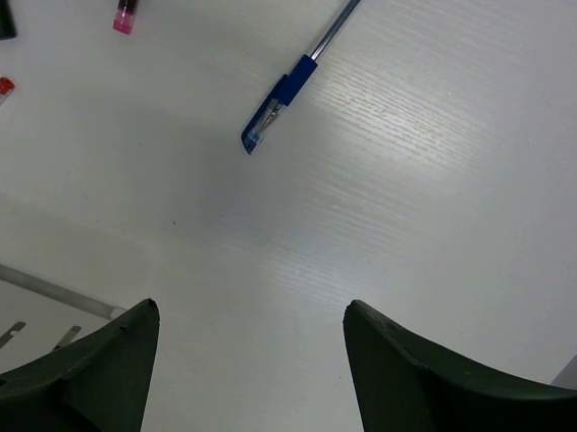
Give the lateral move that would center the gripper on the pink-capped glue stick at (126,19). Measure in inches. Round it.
3 in to the left.
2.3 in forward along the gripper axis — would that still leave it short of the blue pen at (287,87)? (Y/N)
Y.
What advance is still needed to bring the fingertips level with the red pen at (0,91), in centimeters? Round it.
16 cm.
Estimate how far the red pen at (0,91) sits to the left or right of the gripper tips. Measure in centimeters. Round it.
16 cm to the left.
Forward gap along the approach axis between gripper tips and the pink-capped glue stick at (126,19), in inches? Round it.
7 in.
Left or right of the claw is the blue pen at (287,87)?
Right.
